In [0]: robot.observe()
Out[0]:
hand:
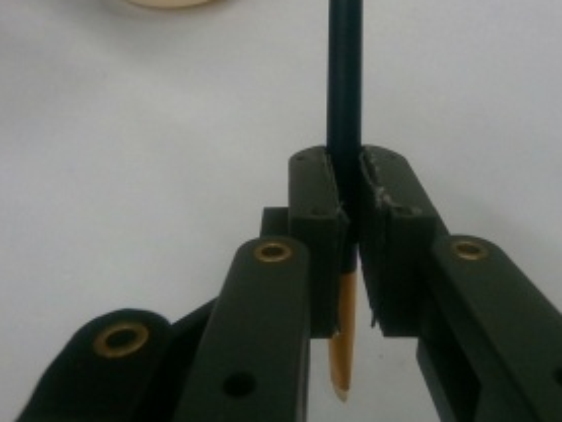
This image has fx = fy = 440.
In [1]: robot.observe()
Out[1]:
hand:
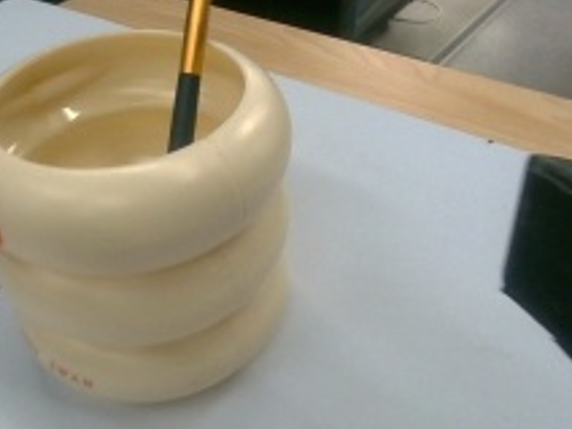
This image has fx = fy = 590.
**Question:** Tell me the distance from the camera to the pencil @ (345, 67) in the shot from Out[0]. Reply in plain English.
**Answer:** The depth is 0.100 meters.

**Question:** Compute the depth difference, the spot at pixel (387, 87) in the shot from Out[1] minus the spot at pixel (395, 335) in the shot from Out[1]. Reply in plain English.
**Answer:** It's 0.172 meters farther away.

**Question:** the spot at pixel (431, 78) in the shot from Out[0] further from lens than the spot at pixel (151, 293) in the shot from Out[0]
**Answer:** Yes

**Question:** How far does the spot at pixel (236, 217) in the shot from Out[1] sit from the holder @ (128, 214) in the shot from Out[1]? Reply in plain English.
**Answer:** It comes to 0.032 meters.

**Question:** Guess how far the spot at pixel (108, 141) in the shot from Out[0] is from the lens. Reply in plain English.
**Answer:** The spot at pixel (108, 141) in the shot from Out[0] sits about 0.196 meters away.

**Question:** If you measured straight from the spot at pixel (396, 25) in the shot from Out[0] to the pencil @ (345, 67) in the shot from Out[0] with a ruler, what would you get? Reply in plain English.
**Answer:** Looks like 0.138 meters.

